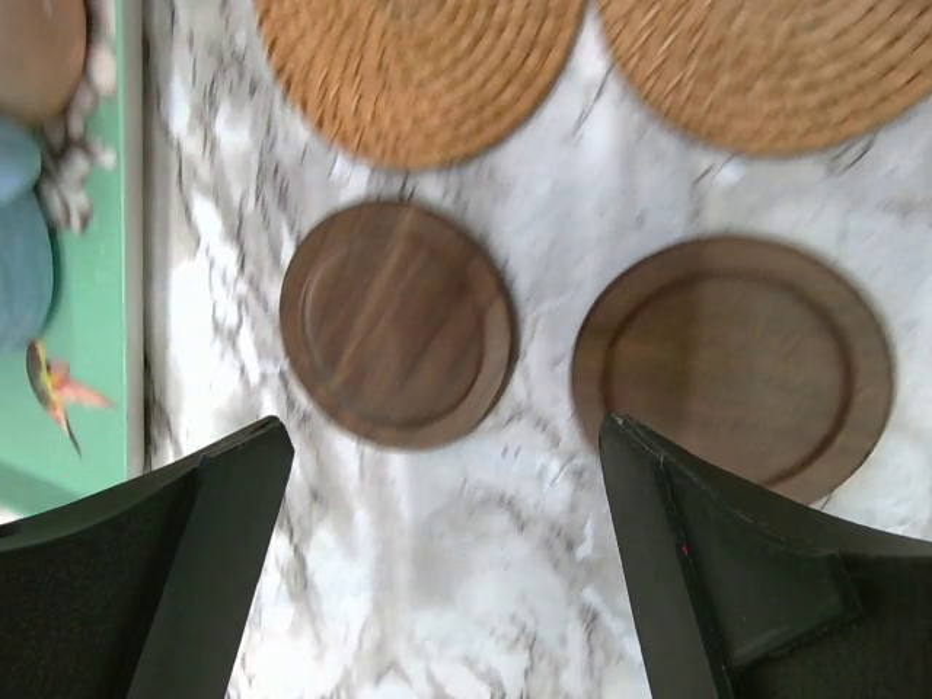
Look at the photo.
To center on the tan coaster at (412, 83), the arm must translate left.
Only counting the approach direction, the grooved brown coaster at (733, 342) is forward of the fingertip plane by 2.8cm.
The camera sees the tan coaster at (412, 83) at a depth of 17.7cm.
